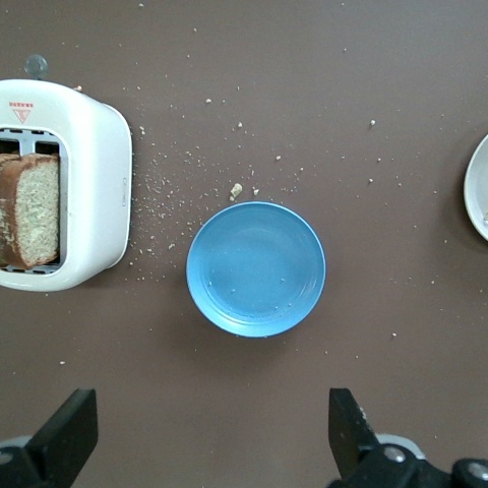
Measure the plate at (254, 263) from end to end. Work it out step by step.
Actual size ≈ 19.6 cm
Edge pixels: (187, 269), (324, 269)
Size in the image = 324 - 187 = 137 px
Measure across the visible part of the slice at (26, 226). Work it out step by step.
Actual size ≈ 10.4 cm
Edge pixels: (26, 156), (26, 268)
Size in the image = 268 - 156 = 112 px
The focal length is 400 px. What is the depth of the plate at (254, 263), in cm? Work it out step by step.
Distance from the camera = focal length * actual size / size in the image = 400 * 19.6 / 137 = 57.2 cm
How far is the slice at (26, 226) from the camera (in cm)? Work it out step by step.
Distance from the camera = focal length * actual size / size in the image = 400 * 10.4 / 112 = 37.1 cm
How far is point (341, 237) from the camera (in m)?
0.576
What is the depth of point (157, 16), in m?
0.525
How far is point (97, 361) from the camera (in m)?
0.611
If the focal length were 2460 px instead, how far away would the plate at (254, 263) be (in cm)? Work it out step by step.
Distance from the camera = focal length * actual size / size in the image = 2460 * 19.6 / 137 = 351.9 cm
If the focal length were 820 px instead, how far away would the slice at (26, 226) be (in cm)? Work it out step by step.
Distance from the camera = focal length * actual size / size in the image = 820 * 10.4 / 112 = 76.1 cm
